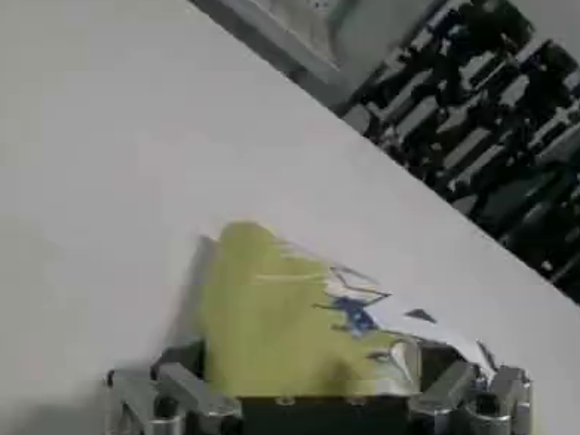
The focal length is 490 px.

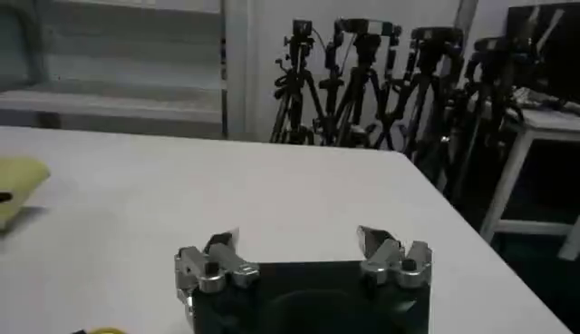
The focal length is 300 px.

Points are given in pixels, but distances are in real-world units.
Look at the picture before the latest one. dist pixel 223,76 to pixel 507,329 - 16 inches
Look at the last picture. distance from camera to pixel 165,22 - 52 inches
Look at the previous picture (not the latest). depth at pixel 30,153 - 9 inches
